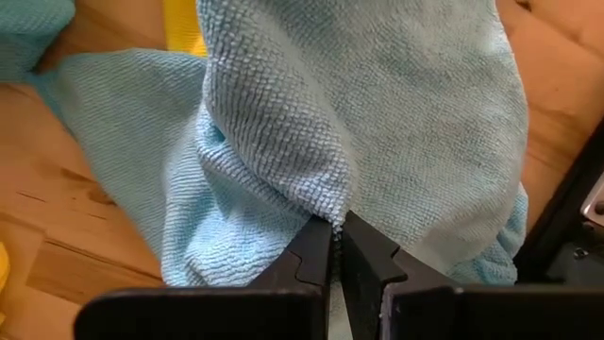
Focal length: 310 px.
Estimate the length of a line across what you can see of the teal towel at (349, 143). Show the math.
True size ≈ 24.5 cm
Edges: (79, 143), (525, 143)
Size in pixels = 525 - 79 = 446 px
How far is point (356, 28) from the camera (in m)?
0.117
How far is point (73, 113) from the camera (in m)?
0.177
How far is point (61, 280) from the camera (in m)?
0.205
